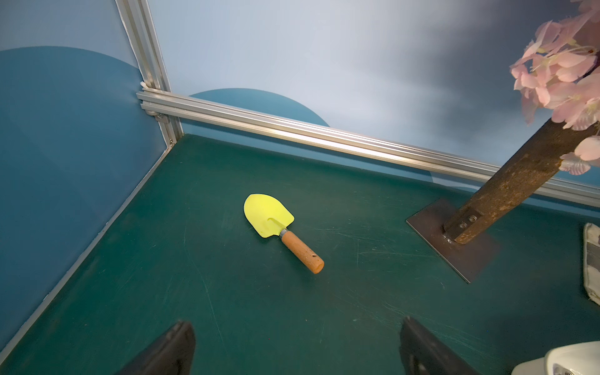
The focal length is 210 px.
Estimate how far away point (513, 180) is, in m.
0.294
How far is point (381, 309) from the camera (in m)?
0.309
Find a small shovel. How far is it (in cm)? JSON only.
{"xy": [269, 217], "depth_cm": 37.4}
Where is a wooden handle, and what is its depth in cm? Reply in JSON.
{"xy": [311, 259], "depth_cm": 30.5}
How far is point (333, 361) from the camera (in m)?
0.263
